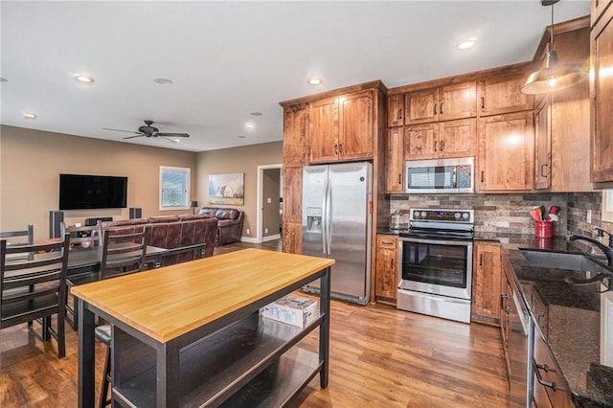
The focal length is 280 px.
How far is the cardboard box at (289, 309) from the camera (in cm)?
187.0
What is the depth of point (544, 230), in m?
2.77
